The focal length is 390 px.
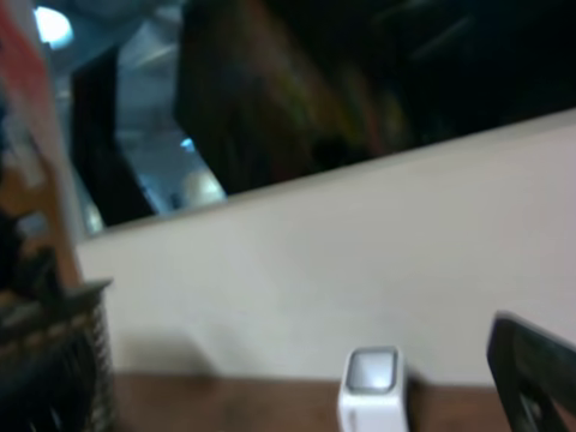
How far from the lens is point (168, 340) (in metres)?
0.94

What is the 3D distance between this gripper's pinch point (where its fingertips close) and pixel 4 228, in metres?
0.45

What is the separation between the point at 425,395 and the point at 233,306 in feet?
1.31

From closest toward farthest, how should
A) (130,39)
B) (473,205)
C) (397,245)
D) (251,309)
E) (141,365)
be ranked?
1. (473,205)
2. (397,245)
3. (251,309)
4. (130,39)
5. (141,365)

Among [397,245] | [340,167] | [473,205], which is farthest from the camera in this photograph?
[340,167]

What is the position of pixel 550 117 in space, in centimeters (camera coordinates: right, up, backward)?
(34.9, 13.2, -51.9)

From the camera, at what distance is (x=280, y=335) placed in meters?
0.77

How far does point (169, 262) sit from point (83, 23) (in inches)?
23.99

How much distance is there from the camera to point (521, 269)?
545 millimetres

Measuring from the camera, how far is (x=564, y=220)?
1.681ft

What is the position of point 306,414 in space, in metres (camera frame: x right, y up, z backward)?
(0.030, -0.320, -0.626)

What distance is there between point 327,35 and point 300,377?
0.62m

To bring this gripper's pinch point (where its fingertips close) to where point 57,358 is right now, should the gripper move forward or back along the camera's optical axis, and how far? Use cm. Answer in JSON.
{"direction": "back", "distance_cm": 1.7}

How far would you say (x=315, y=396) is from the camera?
2.211 feet

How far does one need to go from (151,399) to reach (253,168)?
0.53 meters

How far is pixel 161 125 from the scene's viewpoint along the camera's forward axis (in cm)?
85.4

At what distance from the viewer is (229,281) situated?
0.81 metres

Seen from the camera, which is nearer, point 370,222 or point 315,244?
point 370,222

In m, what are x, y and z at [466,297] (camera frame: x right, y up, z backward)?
(0.268, -0.122, -0.587)

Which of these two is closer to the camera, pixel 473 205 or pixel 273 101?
pixel 473 205

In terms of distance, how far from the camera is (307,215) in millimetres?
695

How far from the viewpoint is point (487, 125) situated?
0.56 meters

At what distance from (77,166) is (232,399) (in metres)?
0.72

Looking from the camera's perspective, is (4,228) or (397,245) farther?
(397,245)

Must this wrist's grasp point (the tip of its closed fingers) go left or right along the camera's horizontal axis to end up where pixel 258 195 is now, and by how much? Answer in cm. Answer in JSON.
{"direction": "left", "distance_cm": 5.5}

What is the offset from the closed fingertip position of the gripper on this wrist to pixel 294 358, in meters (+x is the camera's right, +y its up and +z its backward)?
(0.015, -0.244, -0.668)

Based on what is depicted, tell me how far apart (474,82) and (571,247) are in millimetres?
260
